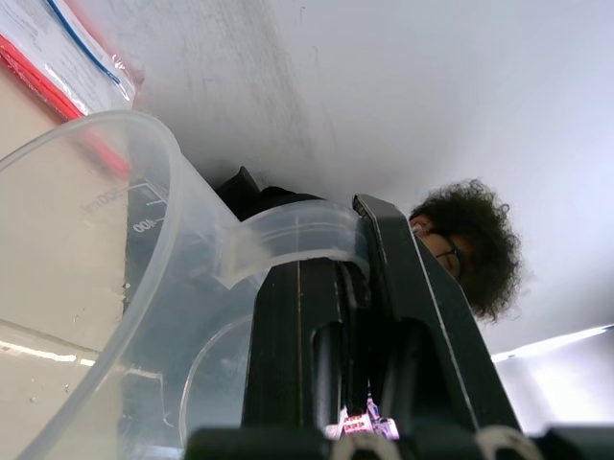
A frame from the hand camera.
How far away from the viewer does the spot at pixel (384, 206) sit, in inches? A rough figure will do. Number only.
3
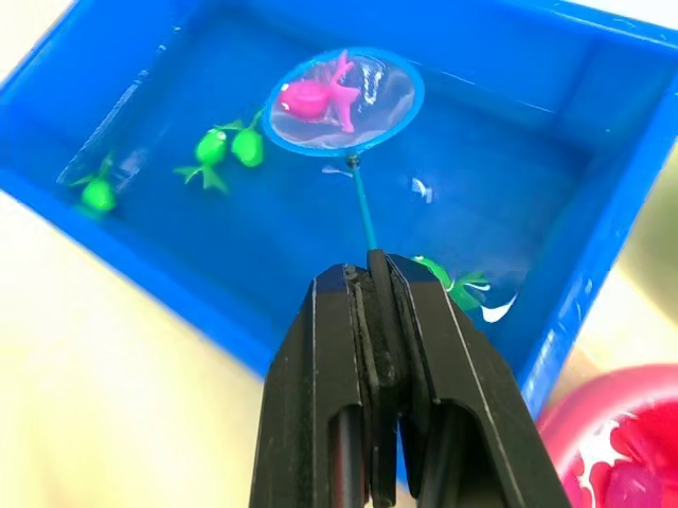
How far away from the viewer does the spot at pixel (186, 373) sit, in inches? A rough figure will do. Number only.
9
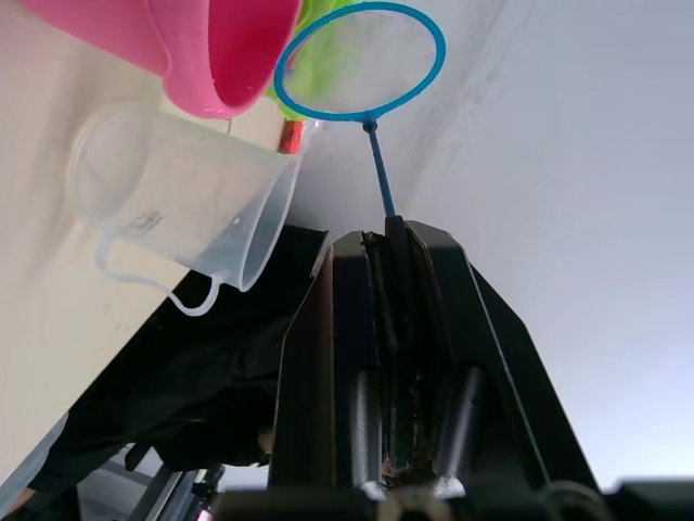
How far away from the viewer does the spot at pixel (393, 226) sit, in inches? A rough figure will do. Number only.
3
